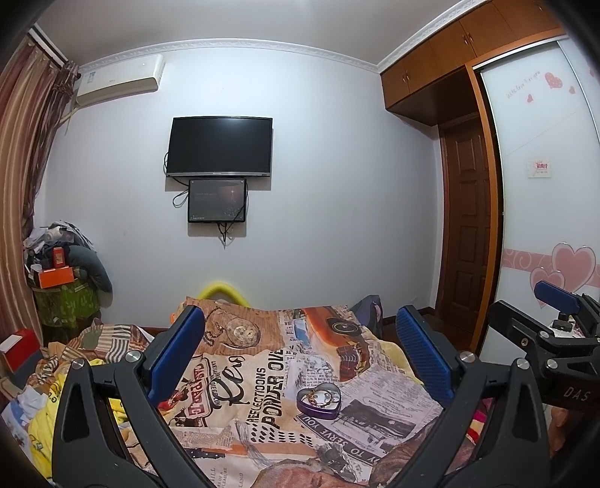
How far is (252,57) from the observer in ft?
4.751

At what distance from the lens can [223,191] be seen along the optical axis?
56.87 inches

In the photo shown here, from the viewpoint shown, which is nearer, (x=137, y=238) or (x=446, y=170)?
(x=137, y=238)

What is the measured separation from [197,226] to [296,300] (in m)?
0.910

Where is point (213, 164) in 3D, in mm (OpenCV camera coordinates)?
(-581, -517, 1405)

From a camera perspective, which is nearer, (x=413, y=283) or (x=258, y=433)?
(x=258, y=433)

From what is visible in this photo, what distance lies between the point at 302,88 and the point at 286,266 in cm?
145.4

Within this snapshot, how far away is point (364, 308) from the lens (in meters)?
1.682

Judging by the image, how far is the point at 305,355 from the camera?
23.83 inches

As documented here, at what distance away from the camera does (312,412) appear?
1.291 feet

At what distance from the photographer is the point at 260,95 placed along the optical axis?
4.960 ft

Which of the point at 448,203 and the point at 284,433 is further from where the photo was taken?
the point at 448,203

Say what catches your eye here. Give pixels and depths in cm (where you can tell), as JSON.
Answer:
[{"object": "TV", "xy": [219, 145], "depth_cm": 140.3}, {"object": "cluttered stand", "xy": [63, 285]}, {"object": "yellow cloth", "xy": [48, 420]}, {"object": "purple heart-shaped tin", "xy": [319, 401], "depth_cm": 42.4}, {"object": "printed bedspread", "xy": [263, 376], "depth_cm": 51.0}, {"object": "red box", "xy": [21, 350]}]

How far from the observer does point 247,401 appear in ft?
1.351

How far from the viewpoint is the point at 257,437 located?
0.954 ft

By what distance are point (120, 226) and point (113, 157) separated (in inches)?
21.25

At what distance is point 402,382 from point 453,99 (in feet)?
6.610

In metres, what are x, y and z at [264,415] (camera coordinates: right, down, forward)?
(-0.071, 0.344, 0.359)
